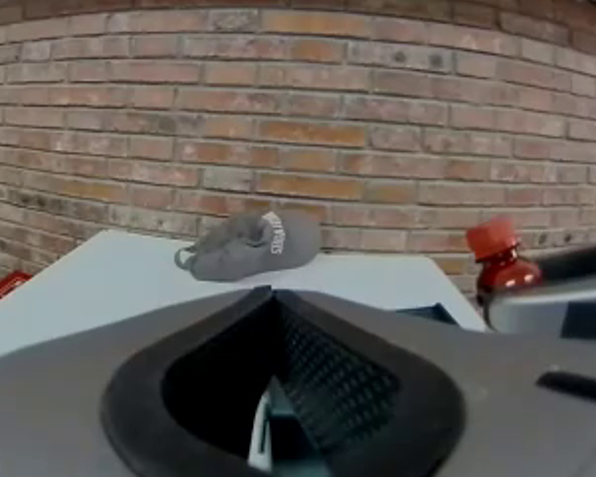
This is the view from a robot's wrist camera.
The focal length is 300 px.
The surface at (432,224) is at a depth of 69.2 centimeters.
For the surface at (519,155) versus the surface at (294,381), closer to the camera is the surface at (294,381).
Measured in 3D, the distance from the surface at (529,179) to the surface at (432,224) is 28.3 centimeters.
In this image, the depth of the surface at (420,289) is roughly 60.3 centimeters.
The surface at (519,155) and the surface at (18,38) sit about 134.9 centimeters from each other.
